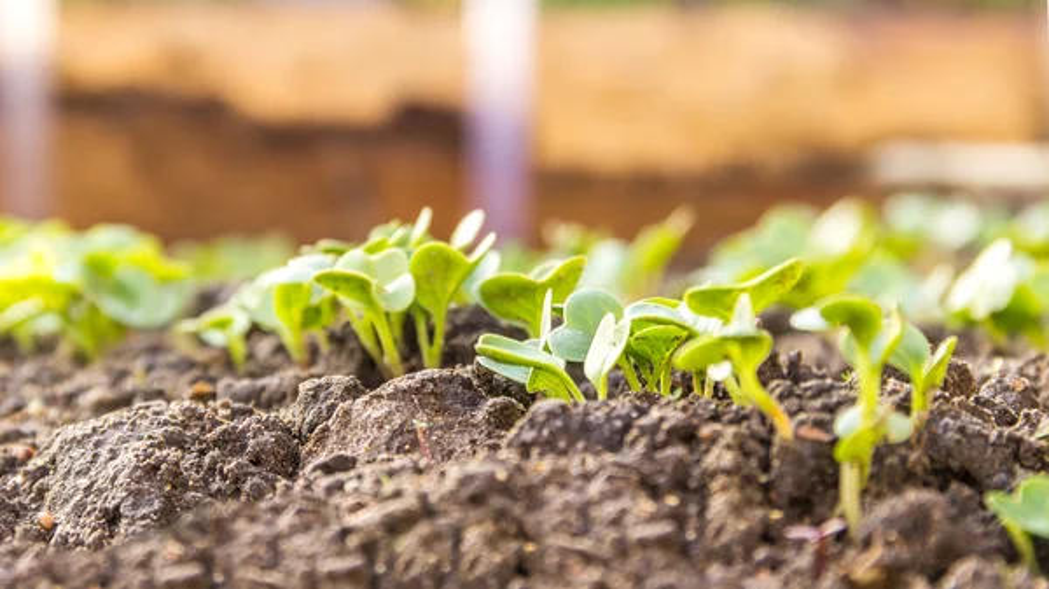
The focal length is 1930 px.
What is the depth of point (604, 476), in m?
0.325
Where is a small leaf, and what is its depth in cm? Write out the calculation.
Position in the image: (605, 348)
Edge pixels: (591, 381), (621, 320)
Size in the image = √((621 − 591)² + (381 − 320)²) = 68 px
Physical size ≈ 1.3 cm
Depth = focal length × physical size / size in the image = 1930 × 1.3 / 68 = 36.9 cm
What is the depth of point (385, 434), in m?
0.368
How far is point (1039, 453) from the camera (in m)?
0.350
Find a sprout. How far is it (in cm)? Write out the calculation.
Position in the image: (869, 409)
Edge pixels: (855, 296), (857, 532)
Size in the image = √((857 − 855)² + (532 − 296)²) = 236 px
Physical size ≈ 4.0 cm
Depth = focal length × physical size / size in the image = 1930 × 4.0 / 236 = 32.7 cm
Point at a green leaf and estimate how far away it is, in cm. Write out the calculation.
Position in the image: (749, 287)
Edge pixels: (689, 308), (803, 271)
Size in the image = √((803 − 689)² + (308 − 271)²) = 120 px
Physical size ≈ 2.2 cm
Depth = focal length × physical size / size in the image = 1930 × 2.2 / 120 = 35.4 cm
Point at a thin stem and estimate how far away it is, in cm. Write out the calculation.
Position in the image: (850, 495)
Edge pixels: (848, 462), (854, 539)
Size in the image = √((854 − 848)² + (539 − 462)²) = 77 px
Physical size ≈ 1.3 cm
Depth = focal length × physical size / size in the image = 1930 × 1.3 / 77 = 32.6 cm
